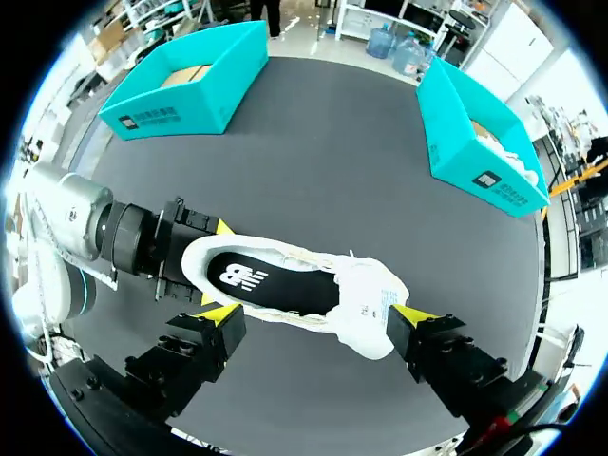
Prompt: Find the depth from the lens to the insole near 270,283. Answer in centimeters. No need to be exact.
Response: The camera is 25cm from the insole near 270,283.

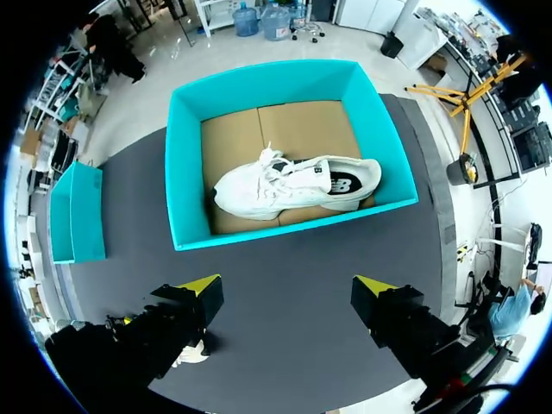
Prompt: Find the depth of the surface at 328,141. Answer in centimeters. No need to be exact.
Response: The camera is 37cm from the surface at 328,141.

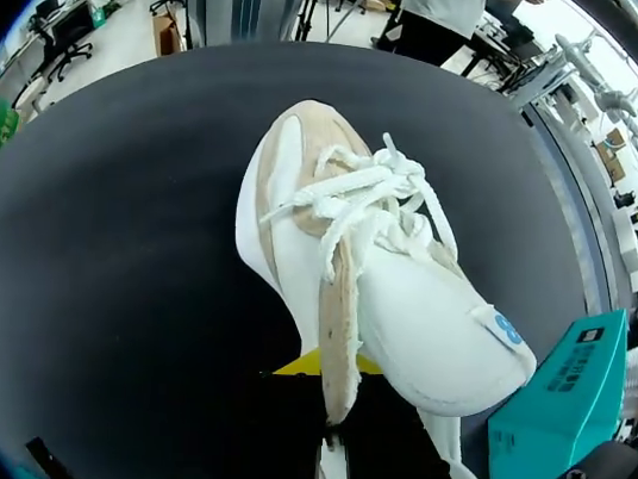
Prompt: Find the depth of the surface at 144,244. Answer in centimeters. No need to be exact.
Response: The camera is 20cm from the surface at 144,244.

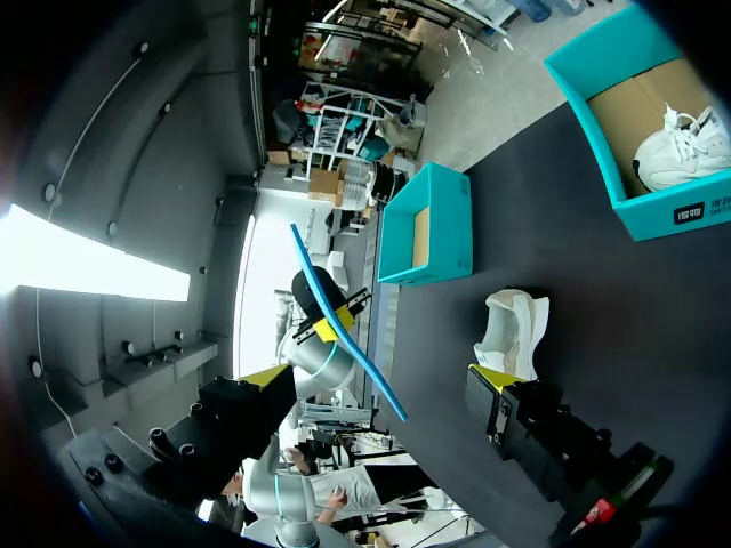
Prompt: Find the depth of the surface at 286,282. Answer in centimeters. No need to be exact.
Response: The camera is 463cm from the surface at 286,282.

